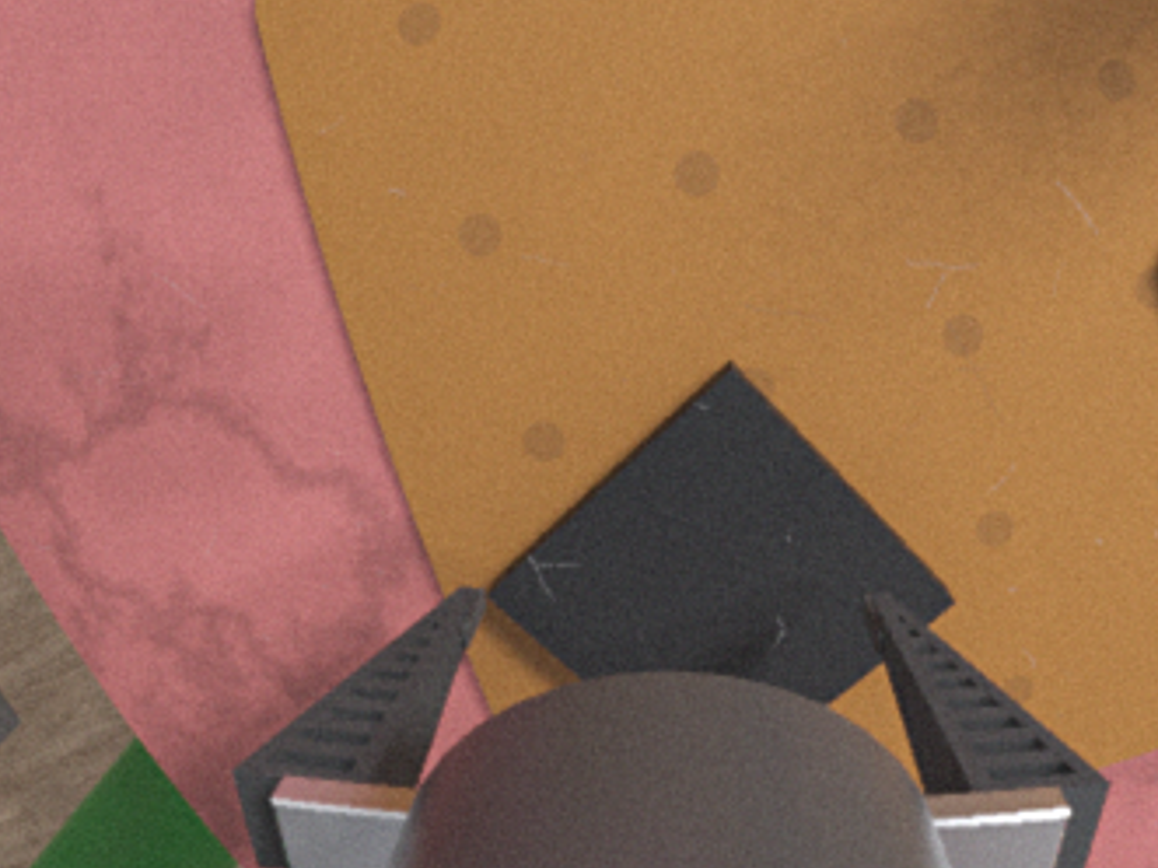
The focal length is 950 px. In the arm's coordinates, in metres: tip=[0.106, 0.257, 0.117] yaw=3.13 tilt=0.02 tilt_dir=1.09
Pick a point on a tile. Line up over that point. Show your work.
Tile: at (718, 558)
Where the gripper would land: (675, 554)
Gap right in the picture ~ 0.010 m
Gap up in the picture ~ -0.001 m
Picture right, in the arm's axes = (cos(yaw), sin(yaw)) = (cos(3.13), sin(3.13)) = (-1.000, 0.012)
Picture up, in the arm's axes = (-sin(yaw), cos(yaw)) = (-0.012, -1.000)
Move = gap right * picture right + gap up * picture up = 0.010 * (-1.000, 0.012) + (-0.001) * (-0.012, -1.000) = (-0.010, 0.001) m
Target = tip + move = (0.106, 0.257) + (-0.010, 0.001) = (0.096, 0.258) m
Length of the move = sqrt((-0.010)**2 + 0.001**2) = 0.010 m
Lined up already (within 0.02 m)? 0.010 < 0.02, so yes
